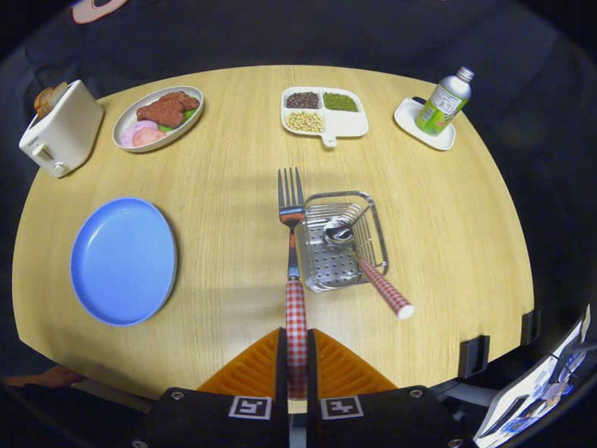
How far is the spot at (319, 85) to the spot at (497, 275) (inches)? Just the number.
21.8
How much farther from the viewer is the spot at (319, 85) than the spot at (440, 336) (inches)? Just the number.
7.7
How far does the spot at (387, 314) lie from the point of view of this shot (inches)? Just the number.
11.1
Quick one: depth of the spot at (208, 99) (inches)? Just the number.
17.3
